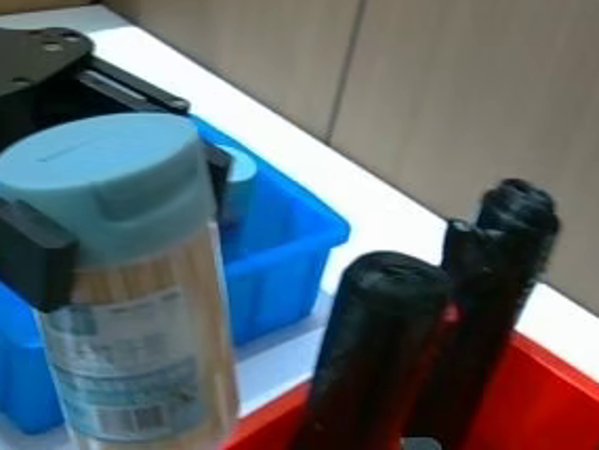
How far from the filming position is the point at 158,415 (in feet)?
0.638

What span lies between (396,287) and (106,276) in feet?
0.532

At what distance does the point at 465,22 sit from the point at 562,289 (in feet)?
0.710

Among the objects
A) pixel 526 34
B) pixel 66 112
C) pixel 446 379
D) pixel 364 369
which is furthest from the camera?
pixel 526 34

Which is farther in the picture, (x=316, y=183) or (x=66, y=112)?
(x=316, y=183)

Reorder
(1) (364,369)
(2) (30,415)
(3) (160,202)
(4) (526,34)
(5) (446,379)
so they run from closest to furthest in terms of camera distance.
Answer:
(3) (160,202) < (1) (364,369) < (2) (30,415) < (5) (446,379) < (4) (526,34)

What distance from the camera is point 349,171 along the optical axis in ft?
2.445

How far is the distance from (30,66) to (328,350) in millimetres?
174

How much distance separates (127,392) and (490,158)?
0.519m

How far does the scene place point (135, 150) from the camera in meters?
0.180

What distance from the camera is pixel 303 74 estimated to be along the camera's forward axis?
0.777m

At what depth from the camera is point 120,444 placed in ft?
0.645

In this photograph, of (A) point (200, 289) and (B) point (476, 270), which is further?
(B) point (476, 270)

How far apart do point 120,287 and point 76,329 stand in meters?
0.016

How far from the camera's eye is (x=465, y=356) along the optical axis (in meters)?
0.442

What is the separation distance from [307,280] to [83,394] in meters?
0.340

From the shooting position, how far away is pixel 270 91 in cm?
81.4

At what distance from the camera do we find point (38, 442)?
1.372 feet

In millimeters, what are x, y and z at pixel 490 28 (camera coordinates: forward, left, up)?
(636, -142, 147)

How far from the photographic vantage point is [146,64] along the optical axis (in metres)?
0.848

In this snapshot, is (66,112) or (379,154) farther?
(379,154)

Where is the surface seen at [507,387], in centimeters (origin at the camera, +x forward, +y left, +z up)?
(47.5, -11.4, -9.0)

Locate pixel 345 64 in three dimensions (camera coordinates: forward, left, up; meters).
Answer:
(0.741, -0.040, 0.143)
